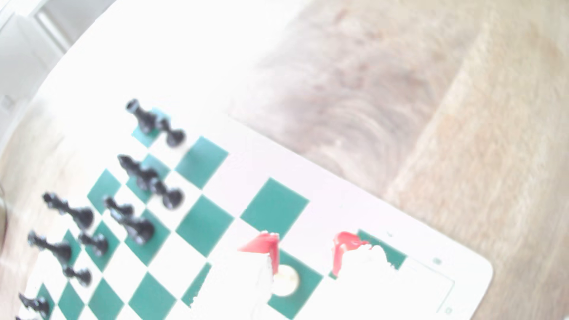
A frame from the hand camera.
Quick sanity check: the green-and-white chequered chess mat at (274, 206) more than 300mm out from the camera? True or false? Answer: false
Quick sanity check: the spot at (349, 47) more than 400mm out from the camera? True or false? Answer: false
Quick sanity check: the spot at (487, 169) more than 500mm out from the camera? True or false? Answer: false
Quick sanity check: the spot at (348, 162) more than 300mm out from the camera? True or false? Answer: false
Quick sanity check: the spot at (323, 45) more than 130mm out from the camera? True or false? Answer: true
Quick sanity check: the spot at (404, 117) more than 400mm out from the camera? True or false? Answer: false
